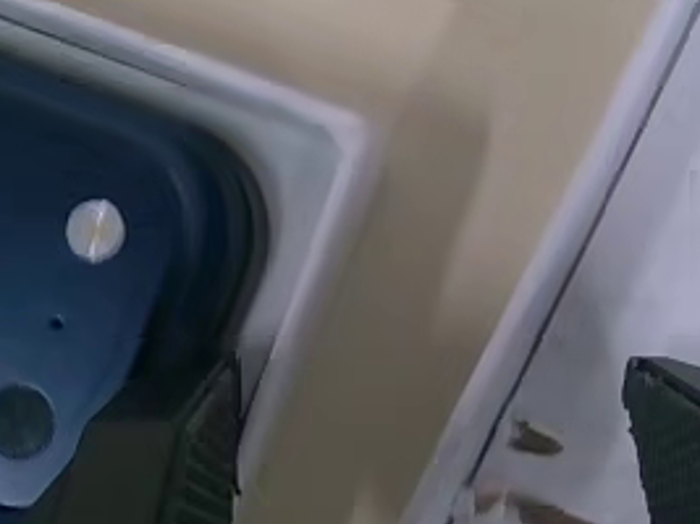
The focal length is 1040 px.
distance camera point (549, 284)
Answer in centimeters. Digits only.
11

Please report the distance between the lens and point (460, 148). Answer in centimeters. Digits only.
11

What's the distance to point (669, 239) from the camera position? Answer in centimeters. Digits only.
10

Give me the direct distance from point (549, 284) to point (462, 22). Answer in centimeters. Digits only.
3

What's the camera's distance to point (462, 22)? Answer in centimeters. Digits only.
11

